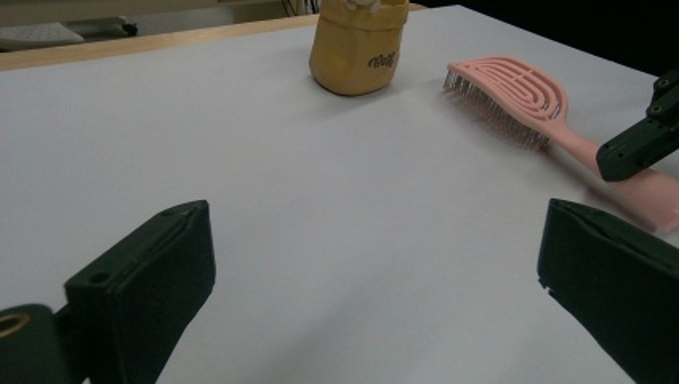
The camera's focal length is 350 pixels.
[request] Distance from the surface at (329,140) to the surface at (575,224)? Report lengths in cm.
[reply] approximately 20.1cm
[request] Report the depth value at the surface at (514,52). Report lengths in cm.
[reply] approximately 47.1cm
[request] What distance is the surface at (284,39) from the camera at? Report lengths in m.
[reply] approximately 0.410m
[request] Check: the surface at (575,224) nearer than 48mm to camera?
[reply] no
